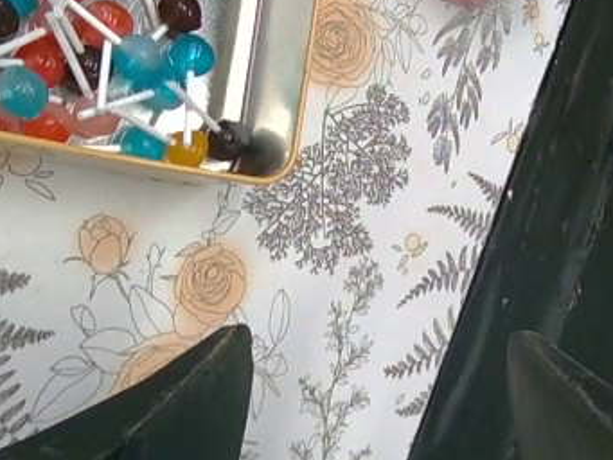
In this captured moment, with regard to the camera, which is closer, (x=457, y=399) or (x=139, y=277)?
(x=139, y=277)

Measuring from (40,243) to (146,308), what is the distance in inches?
1.58

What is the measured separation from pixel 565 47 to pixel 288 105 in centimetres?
16.0

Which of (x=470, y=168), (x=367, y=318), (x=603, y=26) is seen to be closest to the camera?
(x=367, y=318)

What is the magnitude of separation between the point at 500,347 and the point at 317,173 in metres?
0.128

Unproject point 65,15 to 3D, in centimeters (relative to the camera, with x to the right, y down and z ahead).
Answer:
(-6.8, -6.1, 21.0)

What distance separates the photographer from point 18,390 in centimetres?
23.0

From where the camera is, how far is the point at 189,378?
11.0 centimetres

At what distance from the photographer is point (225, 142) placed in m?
0.244

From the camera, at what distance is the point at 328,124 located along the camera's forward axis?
0.910ft

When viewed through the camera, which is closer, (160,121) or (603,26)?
(160,121)

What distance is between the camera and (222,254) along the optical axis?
0.852 ft

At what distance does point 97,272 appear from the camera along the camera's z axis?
240 millimetres

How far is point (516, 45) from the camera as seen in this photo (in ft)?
1.057

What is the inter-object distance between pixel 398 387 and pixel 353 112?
118mm

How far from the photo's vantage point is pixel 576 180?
34.6 cm

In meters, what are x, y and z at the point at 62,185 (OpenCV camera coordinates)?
(-0.077, -0.014, 0.234)

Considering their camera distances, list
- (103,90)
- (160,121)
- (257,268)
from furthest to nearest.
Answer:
(257,268) → (160,121) → (103,90)

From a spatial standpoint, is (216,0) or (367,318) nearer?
(216,0)

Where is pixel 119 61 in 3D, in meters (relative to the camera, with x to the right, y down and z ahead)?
(-0.056, -0.051, 0.223)

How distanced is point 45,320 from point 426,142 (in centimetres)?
16.4

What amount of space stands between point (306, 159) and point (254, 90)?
3.3 cm

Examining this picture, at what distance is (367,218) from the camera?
0.288 m
